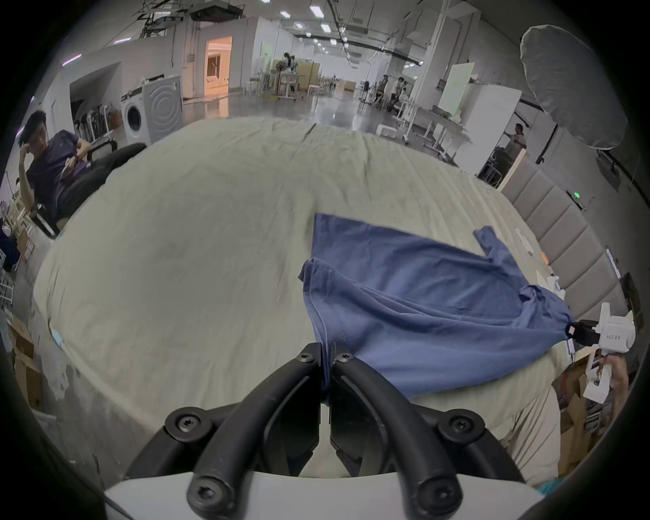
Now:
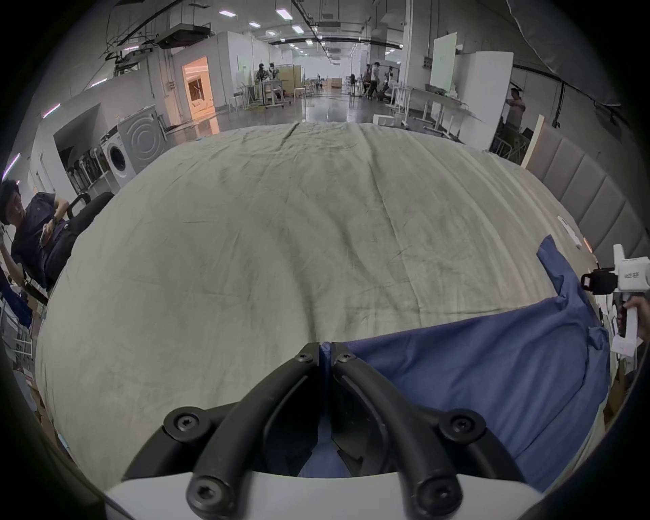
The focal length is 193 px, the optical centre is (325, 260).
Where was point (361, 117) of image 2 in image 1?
[366, 125]
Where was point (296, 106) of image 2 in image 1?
[307, 102]
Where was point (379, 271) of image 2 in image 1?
[361, 214]
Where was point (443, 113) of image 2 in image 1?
[444, 135]
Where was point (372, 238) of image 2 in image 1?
[359, 200]
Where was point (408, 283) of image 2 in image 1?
[376, 222]
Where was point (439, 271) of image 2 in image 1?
[395, 222]
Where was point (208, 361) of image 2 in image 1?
[266, 236]
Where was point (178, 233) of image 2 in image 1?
[237, 177]
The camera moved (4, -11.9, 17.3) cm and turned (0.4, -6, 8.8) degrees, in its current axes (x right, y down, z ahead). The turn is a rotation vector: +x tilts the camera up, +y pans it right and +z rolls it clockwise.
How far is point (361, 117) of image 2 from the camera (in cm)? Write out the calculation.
Match in image 1: (366, 125)
Lens distortion: too large to triangulate
Depth by eye ~ 284.8 cm
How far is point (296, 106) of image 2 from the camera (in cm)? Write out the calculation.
Match in image 1: (307, 102)
Lens distortion: too large to triangulate
Depth by eye ~ 366.1 cm
